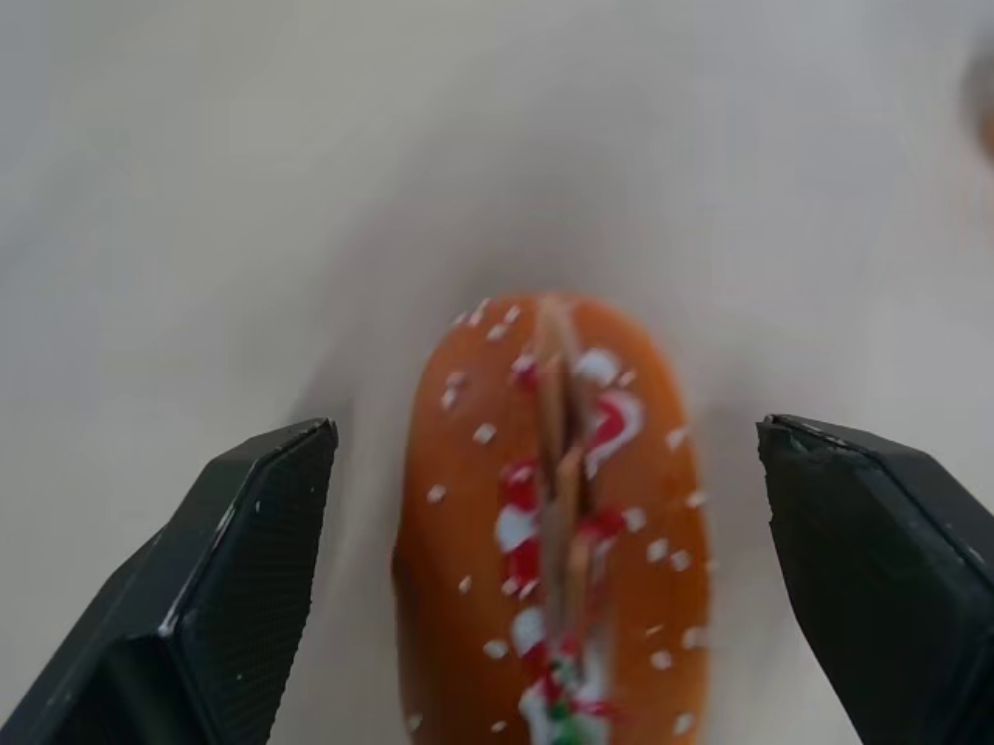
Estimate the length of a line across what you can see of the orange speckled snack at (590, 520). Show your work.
Physical size ≈ 4.3 cm
Endpoints: (401, 520), (702, 520)
Size in pixels = 702 - 401 = 301 px
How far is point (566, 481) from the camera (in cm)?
8.1
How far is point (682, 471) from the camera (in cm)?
8.8
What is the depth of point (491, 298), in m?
0.128
